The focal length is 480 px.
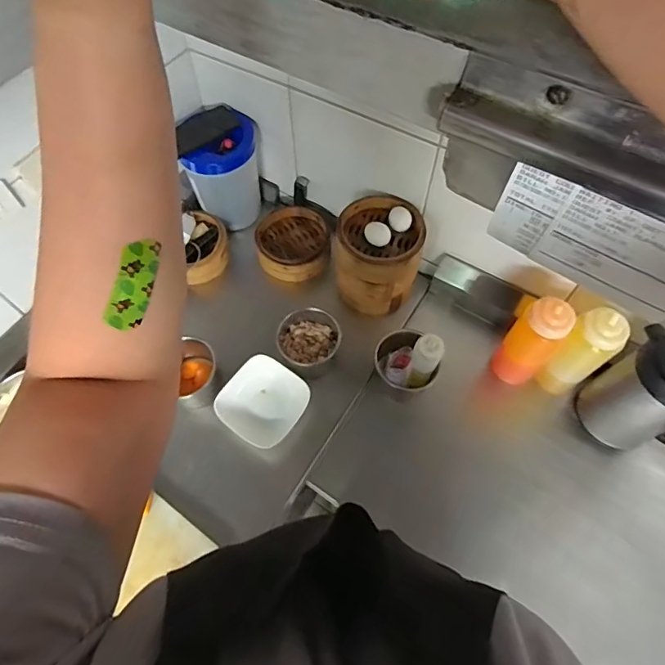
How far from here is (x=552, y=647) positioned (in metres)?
0.266

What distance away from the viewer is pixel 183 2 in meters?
0.289

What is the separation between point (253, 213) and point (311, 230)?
6.28 inches

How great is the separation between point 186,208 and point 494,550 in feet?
3.146

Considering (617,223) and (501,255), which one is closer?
(617,223)

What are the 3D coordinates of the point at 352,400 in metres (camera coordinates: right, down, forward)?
(0.037, 0.130, 0.959)

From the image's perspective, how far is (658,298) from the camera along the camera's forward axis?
0.896 feet

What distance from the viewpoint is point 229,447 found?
913 millimetres

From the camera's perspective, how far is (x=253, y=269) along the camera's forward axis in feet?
3.905

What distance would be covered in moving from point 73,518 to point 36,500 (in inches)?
0.76

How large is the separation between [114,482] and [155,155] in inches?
6.31

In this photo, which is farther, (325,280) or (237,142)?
(325,280)

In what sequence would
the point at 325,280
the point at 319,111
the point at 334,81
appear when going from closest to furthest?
1. the point at 334,81
2. the point at 319,111
3. the point at 325,280

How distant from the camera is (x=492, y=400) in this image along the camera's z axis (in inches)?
42.95

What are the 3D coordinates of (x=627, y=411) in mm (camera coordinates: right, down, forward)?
(465, 122, 798)

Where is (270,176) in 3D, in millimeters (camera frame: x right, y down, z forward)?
(-150, -375, 1126)

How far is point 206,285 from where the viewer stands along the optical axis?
1.064 m

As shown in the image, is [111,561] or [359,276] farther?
[359,276]

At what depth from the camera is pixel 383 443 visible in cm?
97.2

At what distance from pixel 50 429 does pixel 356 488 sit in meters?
0.755

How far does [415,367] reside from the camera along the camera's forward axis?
87.0 centimetres

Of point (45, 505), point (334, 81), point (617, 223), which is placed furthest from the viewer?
point (334, 81)

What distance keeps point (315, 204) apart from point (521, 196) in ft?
2.898
